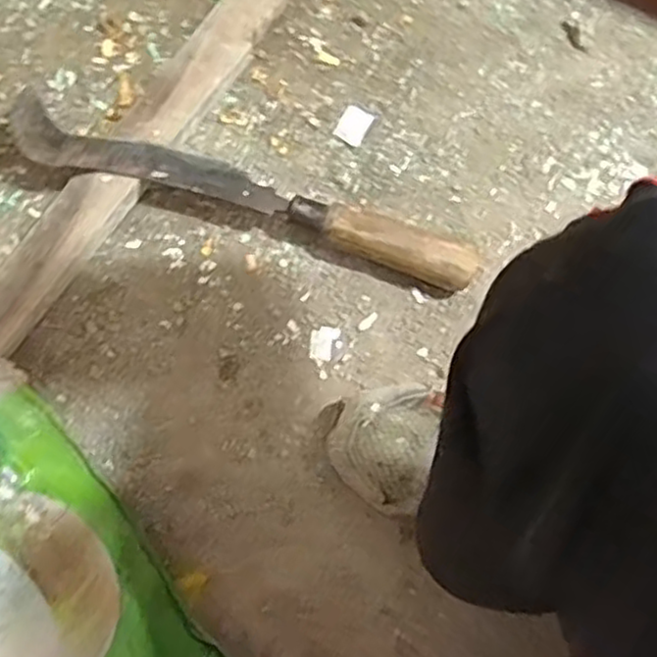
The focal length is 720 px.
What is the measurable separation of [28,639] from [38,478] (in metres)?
0.11

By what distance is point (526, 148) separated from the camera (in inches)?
27.47

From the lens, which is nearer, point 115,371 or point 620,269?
point 620,269

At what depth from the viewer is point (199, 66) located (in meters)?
0.62

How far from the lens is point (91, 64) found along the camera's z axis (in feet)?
2.18

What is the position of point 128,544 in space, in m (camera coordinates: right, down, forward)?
(-0.150, 0.162, 0.527)

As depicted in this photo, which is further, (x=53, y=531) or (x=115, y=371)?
(x=115, y=371)

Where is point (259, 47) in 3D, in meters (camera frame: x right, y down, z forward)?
(-0.067, -0.270, 0.684)

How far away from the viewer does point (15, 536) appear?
1.627 feet

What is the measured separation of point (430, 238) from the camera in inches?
24.88

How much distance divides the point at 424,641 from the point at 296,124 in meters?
0.46

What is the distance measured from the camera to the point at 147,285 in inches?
24.50

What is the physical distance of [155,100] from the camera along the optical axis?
0.62m

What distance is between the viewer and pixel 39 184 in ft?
2.09

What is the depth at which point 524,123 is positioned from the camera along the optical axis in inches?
27.74

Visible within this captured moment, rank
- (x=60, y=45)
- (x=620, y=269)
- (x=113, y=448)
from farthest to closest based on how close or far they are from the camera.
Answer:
(x=60, y=45) > (x=113, y=448) > (x=620, y=269)

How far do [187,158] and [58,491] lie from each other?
297 mm

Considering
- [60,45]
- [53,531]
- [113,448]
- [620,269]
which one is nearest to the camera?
[620,269]

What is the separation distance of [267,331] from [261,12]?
29.6 centimetres

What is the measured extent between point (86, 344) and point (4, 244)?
4.83 inches

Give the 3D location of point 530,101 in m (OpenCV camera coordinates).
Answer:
(0.189, -0.216, 0.709)

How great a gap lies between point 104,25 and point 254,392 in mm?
385
